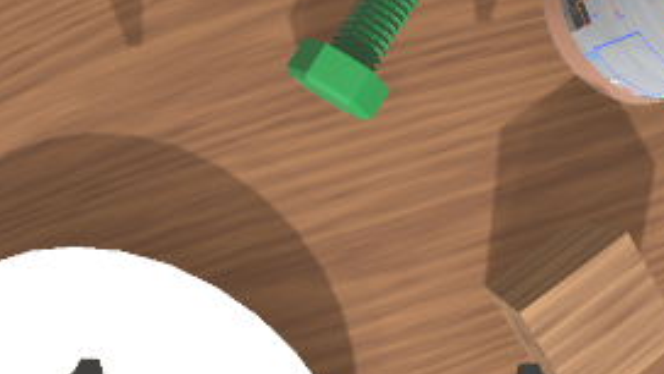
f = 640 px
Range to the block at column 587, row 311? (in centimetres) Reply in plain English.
I'd estimate 16.0 cm.
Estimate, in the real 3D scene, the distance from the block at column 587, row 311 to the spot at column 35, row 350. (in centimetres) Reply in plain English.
My estimate is 17.0 cm.
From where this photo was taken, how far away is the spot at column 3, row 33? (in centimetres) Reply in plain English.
19.1 cm or so.
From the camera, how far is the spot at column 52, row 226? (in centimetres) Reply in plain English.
The depth is 19.4 cm.
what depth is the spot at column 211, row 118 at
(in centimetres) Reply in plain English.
It's about 19.4 cm away.
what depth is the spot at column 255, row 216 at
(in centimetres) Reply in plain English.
That's 19.5 cm.
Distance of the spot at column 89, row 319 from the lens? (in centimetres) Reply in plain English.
Somewhere near 18.6 cm.
